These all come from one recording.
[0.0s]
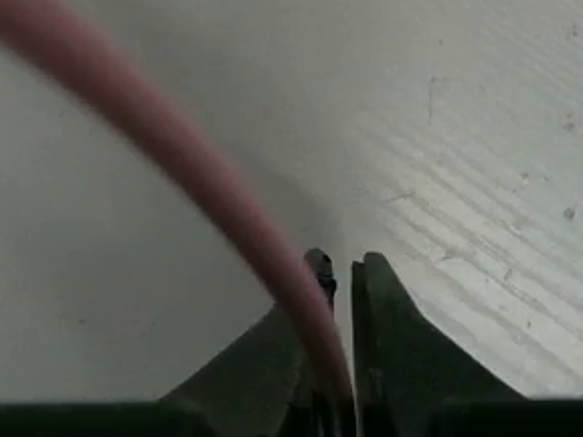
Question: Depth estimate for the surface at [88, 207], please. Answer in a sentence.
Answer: Its depth is about 0.175 m.

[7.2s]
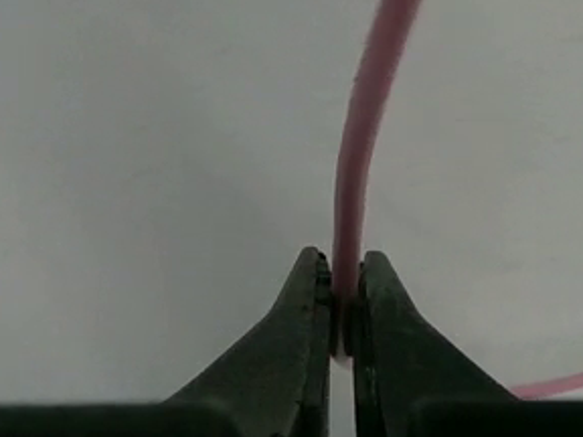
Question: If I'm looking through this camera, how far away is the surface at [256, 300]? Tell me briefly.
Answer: Maybe 0.289 m.

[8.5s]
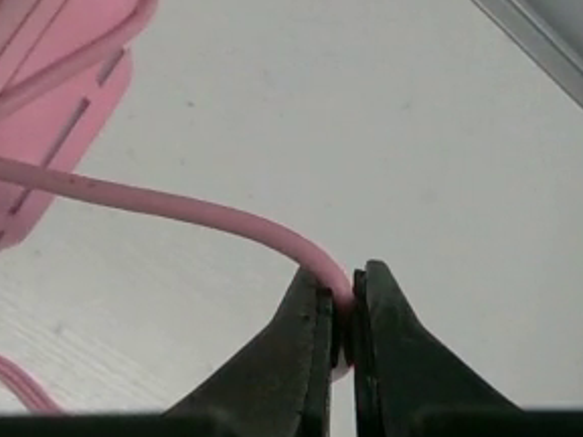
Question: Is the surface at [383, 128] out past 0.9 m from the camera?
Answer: no

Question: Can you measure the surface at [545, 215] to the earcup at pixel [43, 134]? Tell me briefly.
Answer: Best guess: 0.501 m.

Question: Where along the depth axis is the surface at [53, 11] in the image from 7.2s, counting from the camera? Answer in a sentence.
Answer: It's roughly 0.336 m from the lens.

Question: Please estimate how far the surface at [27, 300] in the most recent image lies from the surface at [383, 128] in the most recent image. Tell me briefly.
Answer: Just about 0.256 m.

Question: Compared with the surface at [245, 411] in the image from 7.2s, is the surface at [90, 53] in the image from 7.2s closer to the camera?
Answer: no

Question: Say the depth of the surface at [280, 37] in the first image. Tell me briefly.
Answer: Roughly 0.171 m from the viewpoint.

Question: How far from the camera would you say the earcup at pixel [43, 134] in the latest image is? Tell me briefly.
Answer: About 0.189 m from the camera.

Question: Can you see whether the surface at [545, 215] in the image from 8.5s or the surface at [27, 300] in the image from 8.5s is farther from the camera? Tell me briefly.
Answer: The surface at [545, 215] in the image from 8.5s.

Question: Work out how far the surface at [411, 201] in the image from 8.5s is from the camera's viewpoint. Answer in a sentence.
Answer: It's roughly 0.552 m from the lens.

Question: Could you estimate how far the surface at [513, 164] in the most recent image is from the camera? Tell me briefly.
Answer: Roughly 0.605 m from the viewpoint.

